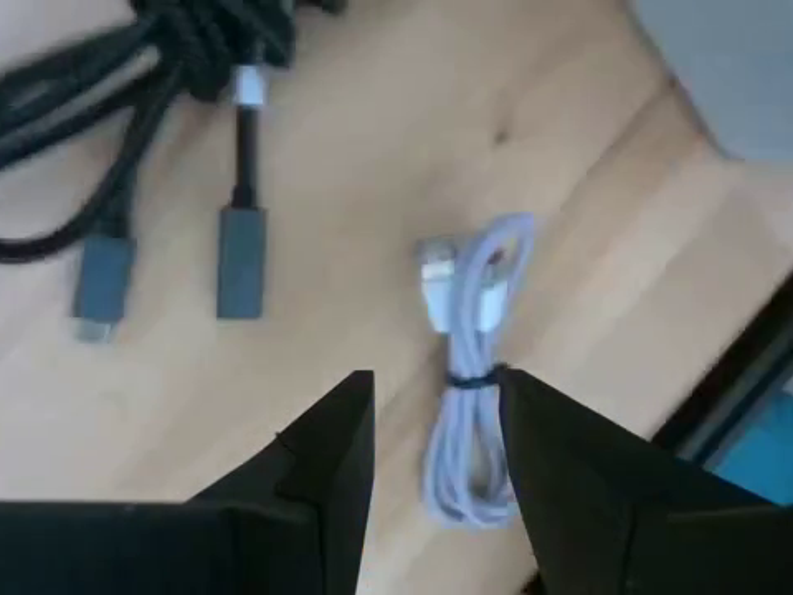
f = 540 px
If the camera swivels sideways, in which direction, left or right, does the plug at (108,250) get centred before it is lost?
left
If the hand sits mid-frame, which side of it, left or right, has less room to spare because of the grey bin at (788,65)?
right
